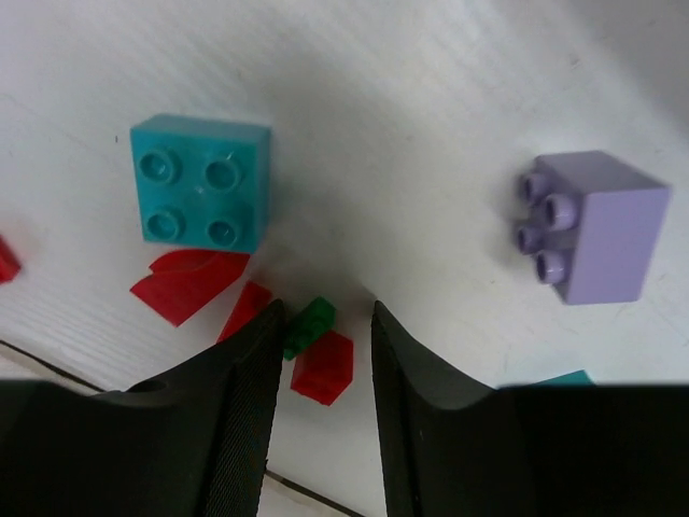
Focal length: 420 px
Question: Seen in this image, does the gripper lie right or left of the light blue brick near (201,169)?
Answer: right

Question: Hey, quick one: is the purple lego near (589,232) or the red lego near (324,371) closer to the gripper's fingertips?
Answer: the red lego

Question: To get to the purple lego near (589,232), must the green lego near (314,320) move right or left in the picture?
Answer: right

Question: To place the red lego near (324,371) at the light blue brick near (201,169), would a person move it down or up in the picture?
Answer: up

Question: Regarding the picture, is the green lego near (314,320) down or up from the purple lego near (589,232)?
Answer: down

